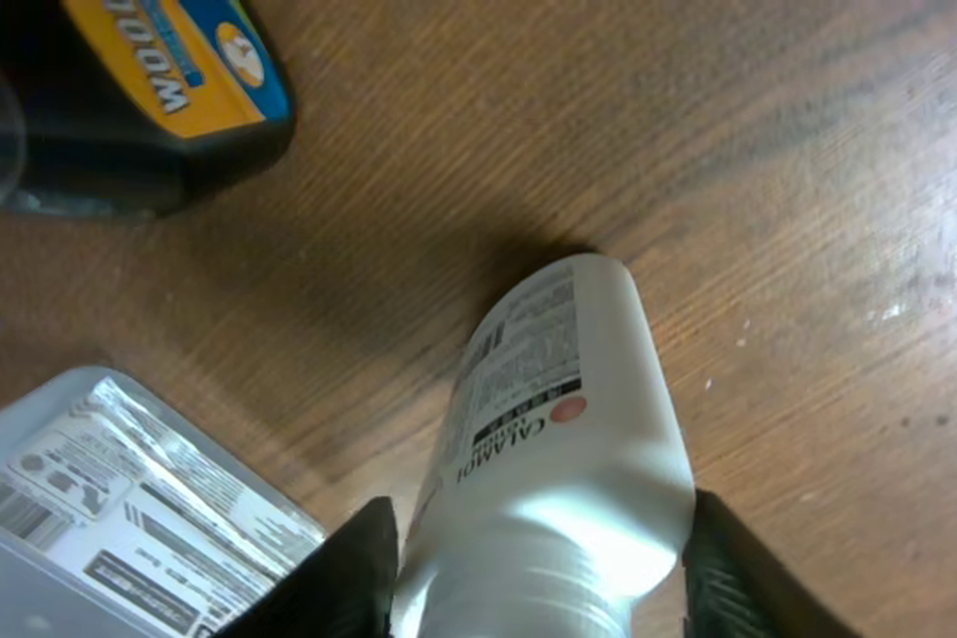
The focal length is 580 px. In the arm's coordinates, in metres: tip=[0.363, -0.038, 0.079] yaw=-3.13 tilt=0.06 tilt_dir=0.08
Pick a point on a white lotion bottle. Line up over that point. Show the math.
White lotion bottle: pixel (566, 426)
Spot straight below the gripper: (535, 311)
Gap right in the image ≈ 0.007 m
Gap up in the image ≈ 0.015 m (as if seen from straight overhead; perspective puts the point's pixel below the landing spot)
Image right, in the arm's axes = (cos(yaw), sin(yaw)) = (cos(-3.13), sin(-3.13)) = (-1.000, -0.012)
Image up, in the arm's axes = (-sin(yaw), cos(yaw)) = (0.012, -1.000)
Move = gap right × image right + gap up × image up = 0.007 × (-1.000, -0.012) + 0.015 × (0.012, -1.000) = (-0.007, -0.015) m
Target = tip + move = (0.363, -0.038) + (-0.007, -0.015) = (0.356, -0.053) m
Distance to move = √((-0.007)² + (-0.015)²) = 0.017 m
Lined up before the move (within 0.02 m)? 0.017 < 0.02, so yes
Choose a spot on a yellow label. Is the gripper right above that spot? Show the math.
Yellow label: pixel (151, 80)
Spot straight below the gripper: (535, 311)
Gap right in the image ≈ -0.064 m
Gap up in the image ≈ 0.067 m
Image right, in the arm's axes = (cos(yaw), sin(yaw)) = (cos(-3.13), sin(-3.13)) = (-1.000, -0.012)
Image up, in the arm's axes = (-sin(yaw), cos(yaw)) = (0.012, -1.000)
Move = gap right × image right + gap up × image up = -0.064 × (-1.000, -0.012) + 0.067 × (0.012, -1.000) = (0.065, -0.066) m
Target = tip + move = (0.363, -0.038) + (0.065, -0.066) = (0.428, -0.104) m
Distance to move = √(0.065² + (-0.066)²) = 0.093 m
Lined up (within 0.02 m)? 0.093 ≥ 0.02, so no
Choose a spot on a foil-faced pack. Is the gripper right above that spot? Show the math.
Foil-faced pack: pixel (116, 514)
Spot straight below the gripper: (535, 311)
Gap right in the image ≈ -0.112 m
Gap up in the image ≈ -0.044 m
Image right, in the arm's axes = (cos(yaw), sin(yaw)) = (cos(-3.13), sin(-3.13)) = (-1.000, -0.012)
Image up, in the arm's axes = (-sin(yaw), cos(yaw)) = (0.012, -1.000)
Move = gap right × image right + gap up × image up = -0.112 × (-1.000, -0.012) + (-0.044) × (0.012, -1.000) = (0.111, 0.045) m
Target = tip + move = (0.363, -0.038) + (0.111, 0.045) = (0.474, 0.007) m
Distance to move = √(0.111² + 0.045²) = 0.120 m
Lined up (within 0.02 m)? 0.120 ≥ 0.02, so no
